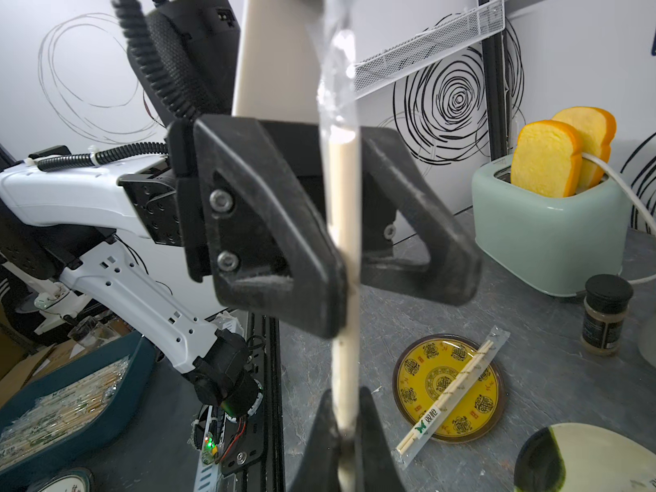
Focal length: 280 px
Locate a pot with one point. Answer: I don't see any pot in this image.
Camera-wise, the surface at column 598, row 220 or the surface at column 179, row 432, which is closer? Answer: The surface at column 598, row 220 is nearer the lens.
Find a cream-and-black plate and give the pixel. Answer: column 598, row 451
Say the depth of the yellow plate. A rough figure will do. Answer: Its depth is about 35 cm.
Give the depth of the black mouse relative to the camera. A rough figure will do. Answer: I don't see the black mouse anywhere in the frame.
